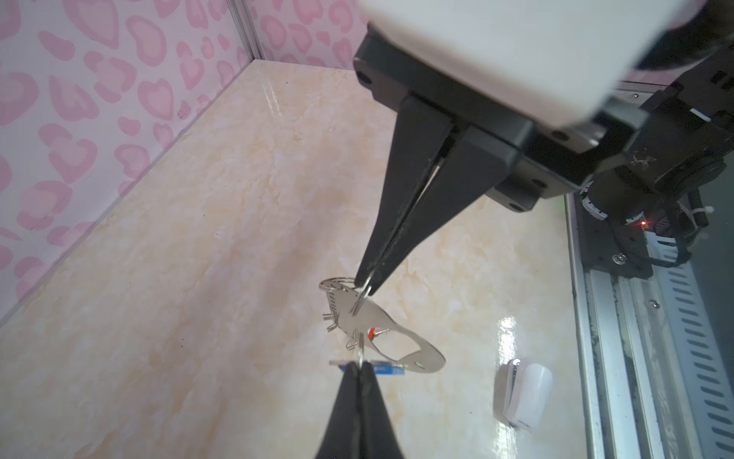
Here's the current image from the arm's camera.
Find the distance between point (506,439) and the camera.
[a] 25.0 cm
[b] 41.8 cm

[a] 25.0 cm

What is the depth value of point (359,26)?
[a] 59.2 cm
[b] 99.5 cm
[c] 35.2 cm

[a] 59.2 cm

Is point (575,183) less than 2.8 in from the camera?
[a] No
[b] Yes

[a] No

